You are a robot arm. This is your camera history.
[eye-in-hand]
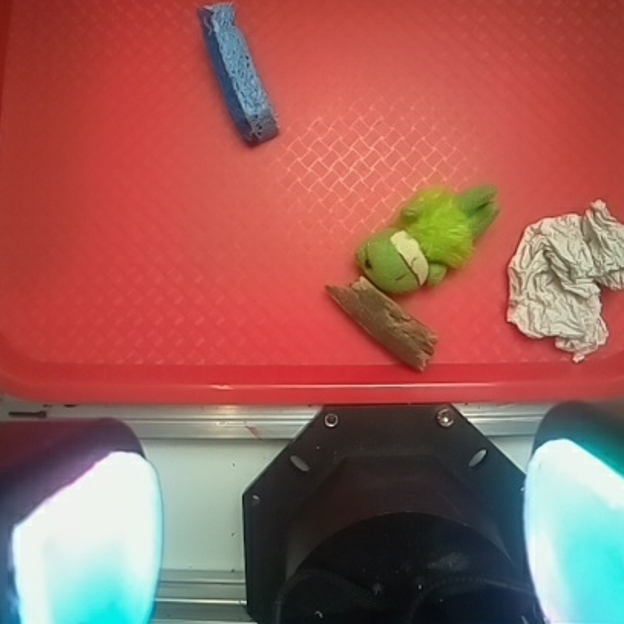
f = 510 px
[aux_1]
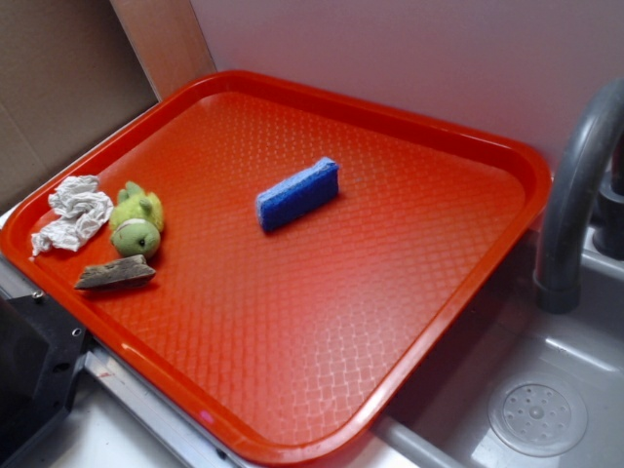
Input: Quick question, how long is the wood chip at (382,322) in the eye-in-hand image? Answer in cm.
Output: roughly 6.2 cm
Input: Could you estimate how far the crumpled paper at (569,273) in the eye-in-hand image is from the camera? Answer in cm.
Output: roughly 26.7 cm
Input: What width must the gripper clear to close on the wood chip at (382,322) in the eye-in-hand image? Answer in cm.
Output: roughly 2.2 cm
